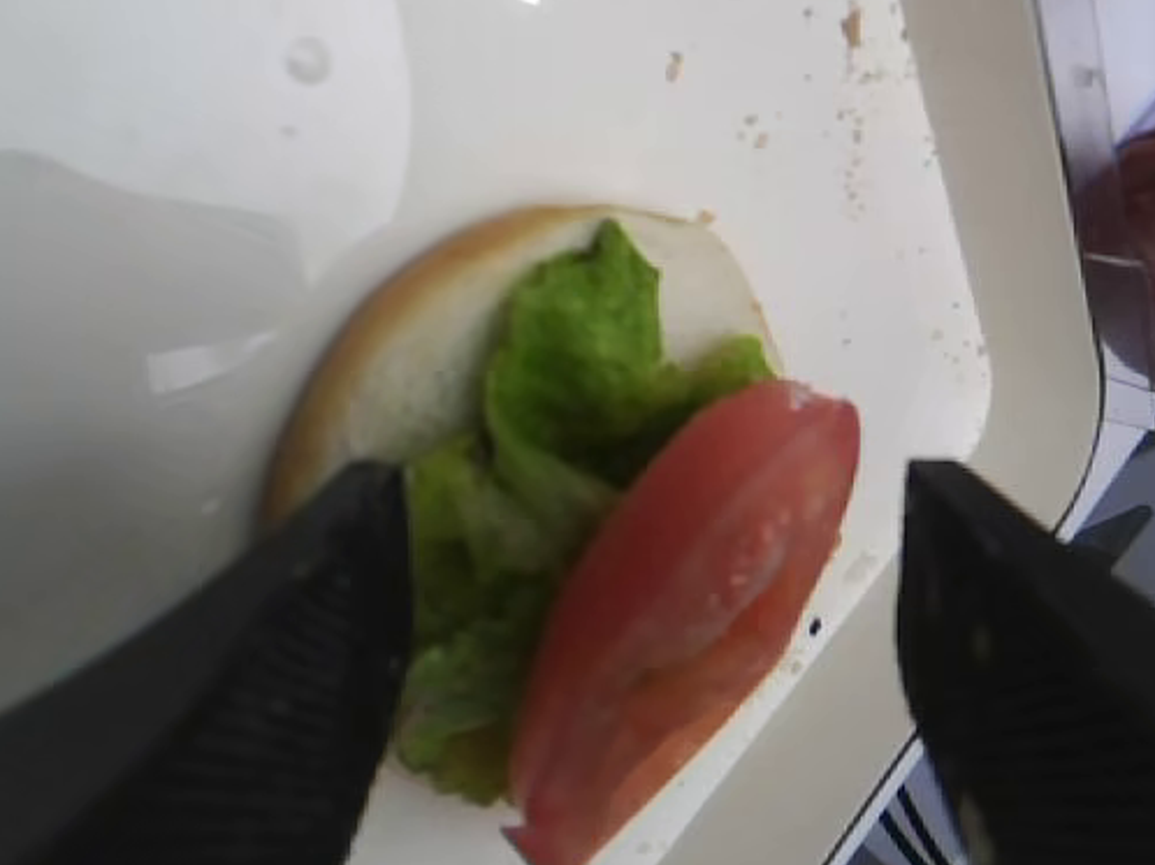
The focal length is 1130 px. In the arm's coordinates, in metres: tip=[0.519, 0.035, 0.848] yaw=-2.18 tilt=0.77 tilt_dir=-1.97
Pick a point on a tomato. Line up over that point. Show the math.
Tomato: pixel (680, 606)
Going straight down, the gripper lands at: (476, 456)
Error right in the picture ≈ 0.014 m
Error up in the picture ≈ -0.017 m
Picture right, in the arm's axes = (cos(yaw), sin(yaw)) = (cos(-2.18), sin(-2.18)) = (-0.572, -0.820)
Picture up, in the arm's axes = (-sin(yaw), cos(yaw)) = (0.820, -0.572)
Move = error right * picture right + error up * picture up = 0.014 * (-0.572, -0.820) + (-0.017) * (0.820, -0.572) = (-0.022, -0.002) m
Target = tip + move = (0.519, 0.035) + (-0.022, -0.002) = (0.497, 0.033) m
Length of the move = sqrt((-0.022)^2 + (-0.002)^2) = 0.022 m
Lined up to begin with (within 0.02 m)? 0.022 >= 0.02, so no
